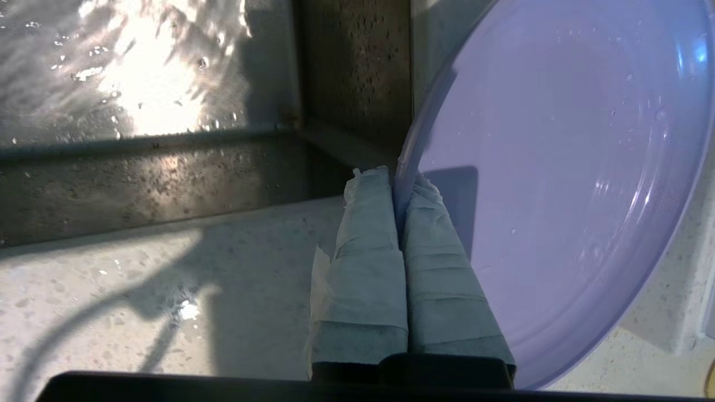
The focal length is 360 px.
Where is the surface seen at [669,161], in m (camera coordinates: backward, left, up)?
(-0.205, -0.178, 0.024)

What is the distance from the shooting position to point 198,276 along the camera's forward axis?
164mm

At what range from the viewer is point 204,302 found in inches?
6.57

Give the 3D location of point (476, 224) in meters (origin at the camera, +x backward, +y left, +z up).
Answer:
(-0.164, -0.054, -0.009)

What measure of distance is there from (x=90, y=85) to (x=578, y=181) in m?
0.389

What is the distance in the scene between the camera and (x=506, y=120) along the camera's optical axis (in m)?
0.149

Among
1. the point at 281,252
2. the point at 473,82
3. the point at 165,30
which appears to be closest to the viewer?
the point at 473,82

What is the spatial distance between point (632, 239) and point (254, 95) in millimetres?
337

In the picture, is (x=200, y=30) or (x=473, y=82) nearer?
(x=473, y=82)

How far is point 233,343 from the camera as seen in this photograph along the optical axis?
0.575 ft

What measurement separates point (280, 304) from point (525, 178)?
0.438 feet

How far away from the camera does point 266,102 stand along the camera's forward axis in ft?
1.212

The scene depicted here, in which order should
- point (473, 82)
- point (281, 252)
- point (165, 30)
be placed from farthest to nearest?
point (165, 30), point (281, 252), point (473, 82)

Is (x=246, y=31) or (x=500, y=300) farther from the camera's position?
(x=246, y=31)

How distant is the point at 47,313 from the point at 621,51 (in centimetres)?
27.4

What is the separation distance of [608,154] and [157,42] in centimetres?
36.8

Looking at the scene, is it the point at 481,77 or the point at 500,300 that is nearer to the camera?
the point at 481,77

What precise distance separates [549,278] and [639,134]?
0.307ft

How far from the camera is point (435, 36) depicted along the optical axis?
0.175 metres

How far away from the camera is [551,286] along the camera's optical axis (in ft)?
0.667

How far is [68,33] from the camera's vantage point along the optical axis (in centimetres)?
30.2

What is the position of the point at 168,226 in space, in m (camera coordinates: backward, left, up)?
(-0.161, 0.086, -0.011)

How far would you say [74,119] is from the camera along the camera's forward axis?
31.8cm
